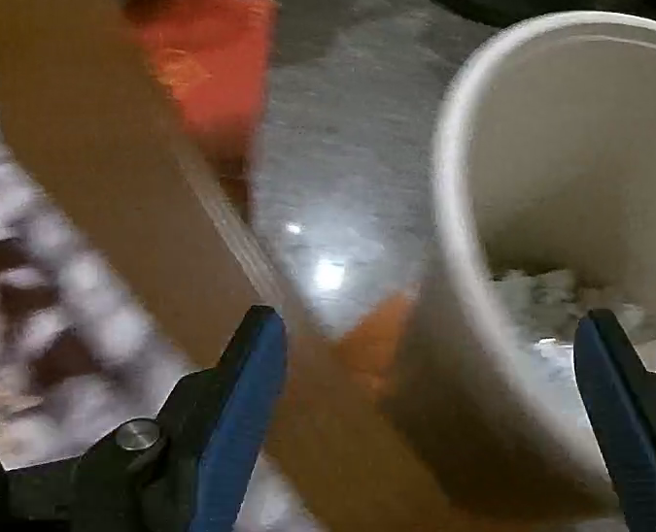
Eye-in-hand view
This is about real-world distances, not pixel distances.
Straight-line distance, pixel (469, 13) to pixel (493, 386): 92.1 centimeters.
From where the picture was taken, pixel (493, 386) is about 18.8 centimeters away.
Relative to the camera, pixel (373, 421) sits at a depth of 17.2 centimeters.
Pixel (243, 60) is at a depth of 70.4 centimeters.
